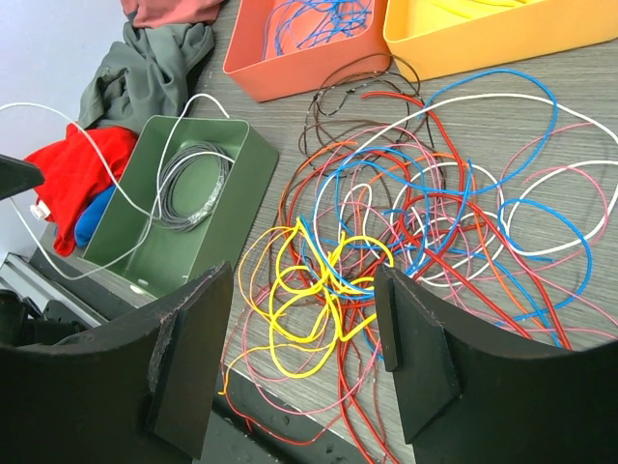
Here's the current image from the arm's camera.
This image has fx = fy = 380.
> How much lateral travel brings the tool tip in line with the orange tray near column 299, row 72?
0.010 meters left, approximately.
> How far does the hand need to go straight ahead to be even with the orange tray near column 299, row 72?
0.307 meters or so.
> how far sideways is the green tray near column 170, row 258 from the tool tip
Something like 0.168 meters left.
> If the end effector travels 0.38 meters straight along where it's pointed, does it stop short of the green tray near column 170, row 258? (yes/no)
No.
